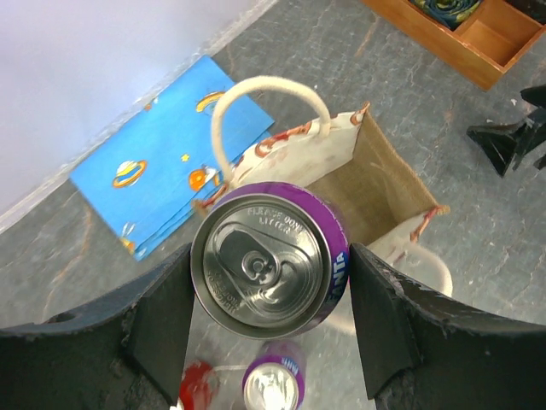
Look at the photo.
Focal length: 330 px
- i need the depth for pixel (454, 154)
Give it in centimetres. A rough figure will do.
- approx. 47 centimetres
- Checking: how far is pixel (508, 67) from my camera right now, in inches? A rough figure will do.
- approx. 17 inches
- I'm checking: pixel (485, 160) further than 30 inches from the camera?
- no
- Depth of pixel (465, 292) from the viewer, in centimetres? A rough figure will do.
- approx. 43 centimetres
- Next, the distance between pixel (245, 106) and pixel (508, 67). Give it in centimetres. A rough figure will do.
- approx. 37 centimetres
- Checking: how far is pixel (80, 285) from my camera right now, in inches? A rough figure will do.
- approx. 19 inches
